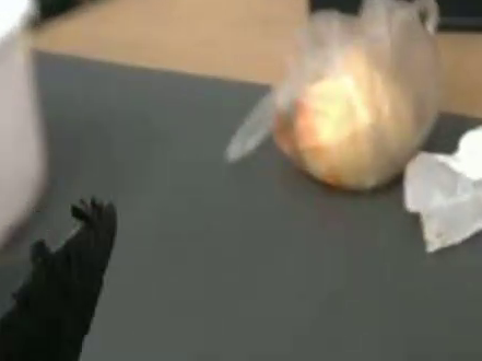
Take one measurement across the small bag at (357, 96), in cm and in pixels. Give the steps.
True size ≈ 9.0 cm
Edge pixels: (296, 56), (424, 139)
Size in the image = √((424 − 296)² + (139 − 56)²) = 153 px
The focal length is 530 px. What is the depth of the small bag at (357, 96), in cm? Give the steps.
Depth = focal length × true size / size in the image = 530 × 9.0 / 153 = 31.2 cm
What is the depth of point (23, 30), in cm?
31.9
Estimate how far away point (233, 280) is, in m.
0.271
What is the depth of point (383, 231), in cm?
28.9
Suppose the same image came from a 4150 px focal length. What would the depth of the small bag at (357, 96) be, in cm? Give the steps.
Depth = focal length × true size / size in the image = 4150 × 9.0 / 153 = 244.1 cm
